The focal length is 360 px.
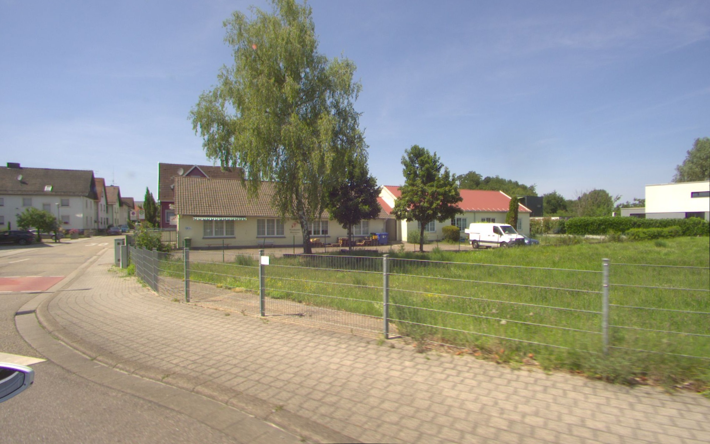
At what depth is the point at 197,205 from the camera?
32.2 metres

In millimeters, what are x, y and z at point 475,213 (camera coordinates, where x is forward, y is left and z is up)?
(45891, -15144, 1894)

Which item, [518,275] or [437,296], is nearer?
[437,296]

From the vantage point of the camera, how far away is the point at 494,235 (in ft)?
107

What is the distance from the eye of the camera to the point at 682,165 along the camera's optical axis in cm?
6484

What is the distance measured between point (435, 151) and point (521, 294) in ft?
61.4

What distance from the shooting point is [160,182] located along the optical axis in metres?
51.0

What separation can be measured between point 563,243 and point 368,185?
19.6 m

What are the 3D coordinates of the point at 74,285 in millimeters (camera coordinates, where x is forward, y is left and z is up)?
(11639, 8991, -1742)

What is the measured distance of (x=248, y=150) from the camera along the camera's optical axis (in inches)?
679

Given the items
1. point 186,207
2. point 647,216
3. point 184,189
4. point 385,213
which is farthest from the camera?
point 647,216

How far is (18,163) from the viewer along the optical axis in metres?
61.4

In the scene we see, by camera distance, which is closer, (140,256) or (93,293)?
(93,293)

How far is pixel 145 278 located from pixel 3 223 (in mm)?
67047

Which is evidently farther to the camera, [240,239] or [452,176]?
[240,239]

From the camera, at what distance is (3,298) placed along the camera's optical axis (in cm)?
897

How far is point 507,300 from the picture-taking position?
10.1m

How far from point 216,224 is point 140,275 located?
20232mm

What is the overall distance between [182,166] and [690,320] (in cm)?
5785

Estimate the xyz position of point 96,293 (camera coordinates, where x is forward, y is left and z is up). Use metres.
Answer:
(9.36, 6.68, -1.62)

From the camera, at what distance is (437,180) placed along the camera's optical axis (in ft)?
88.0

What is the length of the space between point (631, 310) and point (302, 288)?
7.99 m

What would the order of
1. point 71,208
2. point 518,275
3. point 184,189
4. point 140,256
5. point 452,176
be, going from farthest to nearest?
1. point 71,208
2. point 184,189
3. point 452,176
4. point 518,275
5. point 140,256
